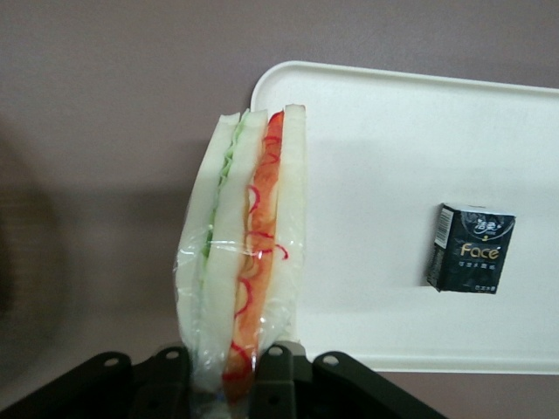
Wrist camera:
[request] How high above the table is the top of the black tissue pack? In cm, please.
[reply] Its top is 3.2 centimeters up.
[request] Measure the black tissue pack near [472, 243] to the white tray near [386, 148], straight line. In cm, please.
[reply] Looks like 10.4 centimeters.
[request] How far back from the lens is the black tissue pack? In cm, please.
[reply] The depth is 27.5 centimeters.
